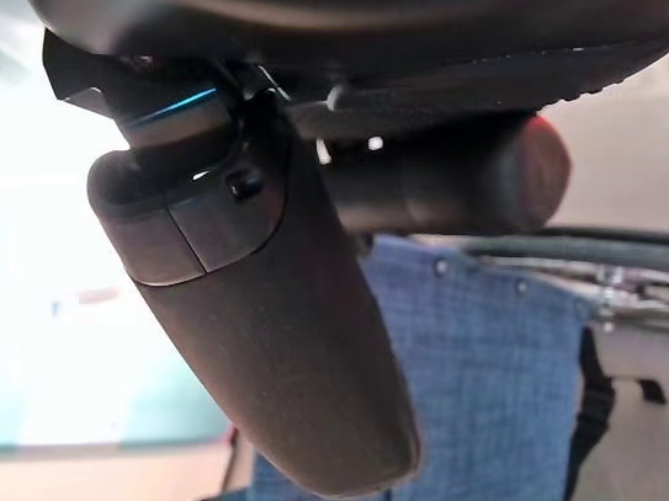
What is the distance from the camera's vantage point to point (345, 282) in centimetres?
6.8

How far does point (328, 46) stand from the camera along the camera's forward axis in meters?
0.046

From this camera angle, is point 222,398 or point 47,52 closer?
point 47,52

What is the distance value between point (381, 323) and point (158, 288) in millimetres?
43

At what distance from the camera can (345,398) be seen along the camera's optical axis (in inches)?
2.98

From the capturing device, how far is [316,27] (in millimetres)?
43

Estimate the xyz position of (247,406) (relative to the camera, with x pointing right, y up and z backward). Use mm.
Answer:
(-18, -32, -76)

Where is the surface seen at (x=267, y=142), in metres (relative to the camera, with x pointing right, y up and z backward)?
(-0.010, 0.017, -0.058)

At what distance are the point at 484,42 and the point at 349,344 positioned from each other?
0.053m

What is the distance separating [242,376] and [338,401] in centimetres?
2.0

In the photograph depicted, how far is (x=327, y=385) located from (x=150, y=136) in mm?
53

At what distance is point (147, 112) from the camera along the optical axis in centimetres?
5.3

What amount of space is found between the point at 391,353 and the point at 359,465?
29 mm

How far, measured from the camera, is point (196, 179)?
0.055 meters

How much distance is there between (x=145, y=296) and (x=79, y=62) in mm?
35

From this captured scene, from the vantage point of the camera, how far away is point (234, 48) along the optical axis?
0.153ft

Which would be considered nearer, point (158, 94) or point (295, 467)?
point (158, 94)

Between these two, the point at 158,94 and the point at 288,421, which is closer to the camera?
the point at 158,94

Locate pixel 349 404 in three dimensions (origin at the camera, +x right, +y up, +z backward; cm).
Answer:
(0.3, -3.2, -7.7)

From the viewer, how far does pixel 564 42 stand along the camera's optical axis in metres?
0.048

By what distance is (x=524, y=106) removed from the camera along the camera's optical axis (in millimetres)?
64
